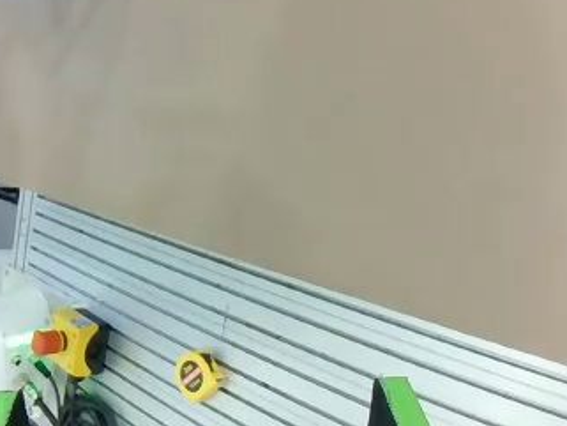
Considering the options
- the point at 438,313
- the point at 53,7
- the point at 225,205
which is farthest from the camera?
the point at 53,7

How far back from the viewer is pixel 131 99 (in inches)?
25.91

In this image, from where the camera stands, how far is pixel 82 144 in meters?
0.715

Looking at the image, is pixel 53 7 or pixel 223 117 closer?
pixel 223 117

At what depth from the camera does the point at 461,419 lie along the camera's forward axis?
0.568 m

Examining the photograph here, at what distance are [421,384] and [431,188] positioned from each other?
0.761 feet

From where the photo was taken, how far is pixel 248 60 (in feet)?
1.837

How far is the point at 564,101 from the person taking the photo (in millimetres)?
392

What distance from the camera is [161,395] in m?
0.826

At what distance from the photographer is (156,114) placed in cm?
63.4

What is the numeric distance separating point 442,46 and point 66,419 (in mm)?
774

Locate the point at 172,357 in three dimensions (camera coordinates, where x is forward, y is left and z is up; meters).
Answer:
(0.814, 0.142, -0.189)

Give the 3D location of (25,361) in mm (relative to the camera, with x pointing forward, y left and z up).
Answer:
(920, 394, -232)

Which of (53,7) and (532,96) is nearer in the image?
(532,96)

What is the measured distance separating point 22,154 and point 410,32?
56.0 cm

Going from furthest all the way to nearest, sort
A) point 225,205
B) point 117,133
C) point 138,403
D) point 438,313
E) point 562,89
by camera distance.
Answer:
point 138,403 > point 117,133 > point 225,205 > point 438,313 > point 562,89

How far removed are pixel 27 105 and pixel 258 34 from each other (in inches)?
15.69

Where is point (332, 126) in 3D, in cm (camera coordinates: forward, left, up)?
(50.5, -4.0, 6.8)

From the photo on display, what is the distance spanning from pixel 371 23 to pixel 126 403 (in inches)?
25.34

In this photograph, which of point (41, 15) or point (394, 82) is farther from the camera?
point (41, 15)

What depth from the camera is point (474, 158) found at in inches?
17.03

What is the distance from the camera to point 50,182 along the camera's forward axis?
29.81 inches

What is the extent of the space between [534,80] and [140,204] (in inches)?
16.00
